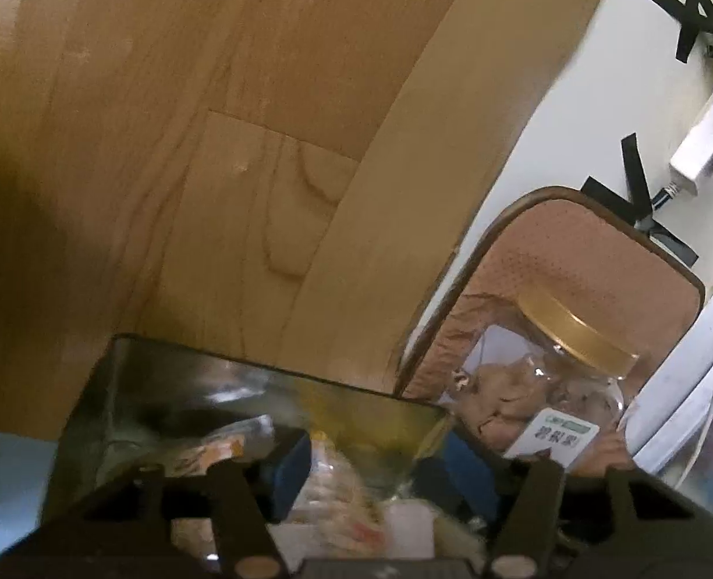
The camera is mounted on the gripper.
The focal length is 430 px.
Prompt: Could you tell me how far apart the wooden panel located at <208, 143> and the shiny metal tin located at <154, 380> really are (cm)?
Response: 12.2

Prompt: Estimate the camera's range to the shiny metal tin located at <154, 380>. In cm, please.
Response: 19.9

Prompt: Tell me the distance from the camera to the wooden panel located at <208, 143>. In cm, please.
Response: 20.5

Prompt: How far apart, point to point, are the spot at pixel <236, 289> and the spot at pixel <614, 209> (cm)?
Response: 28.5

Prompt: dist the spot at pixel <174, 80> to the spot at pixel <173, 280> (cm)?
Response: 11.4

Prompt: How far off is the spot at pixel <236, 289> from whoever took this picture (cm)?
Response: 25.5

